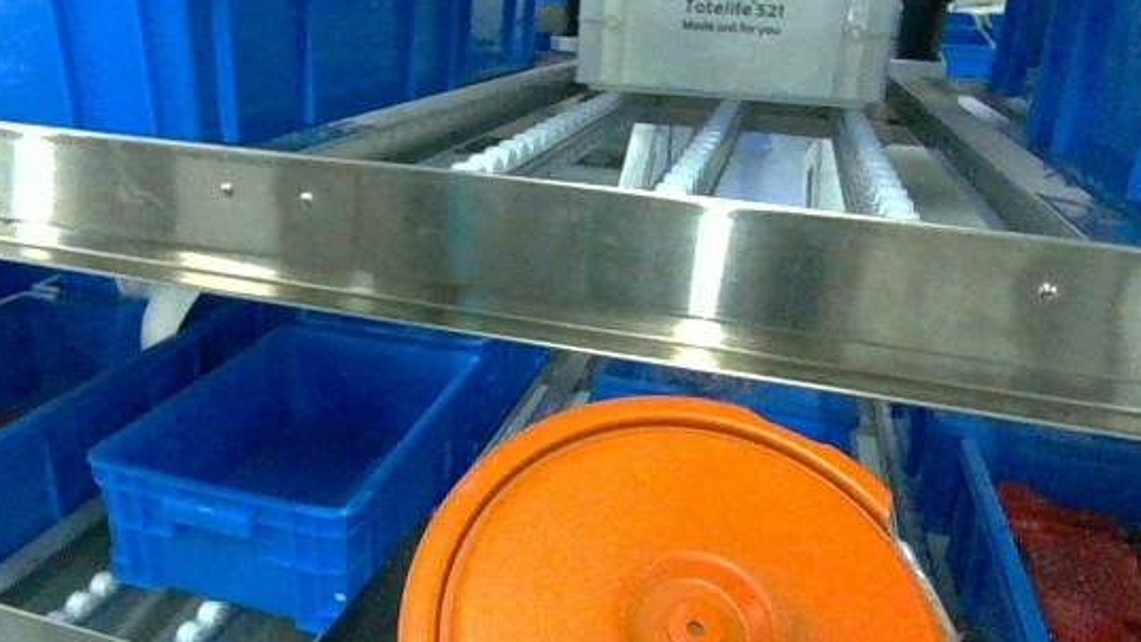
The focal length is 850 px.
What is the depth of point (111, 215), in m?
0.58
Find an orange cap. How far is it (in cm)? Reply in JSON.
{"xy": [559, 555], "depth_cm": 6.9}
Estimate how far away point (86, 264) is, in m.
0.61
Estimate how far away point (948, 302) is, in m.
0.45
